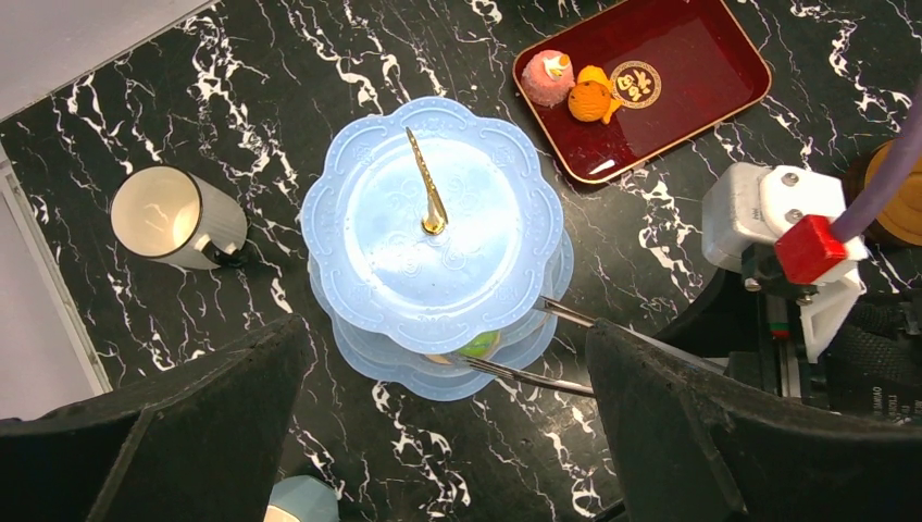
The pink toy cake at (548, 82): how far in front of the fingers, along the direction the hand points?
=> 37.5 cm
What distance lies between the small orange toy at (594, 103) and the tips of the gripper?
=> 41.4 cm
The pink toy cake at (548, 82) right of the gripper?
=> yes
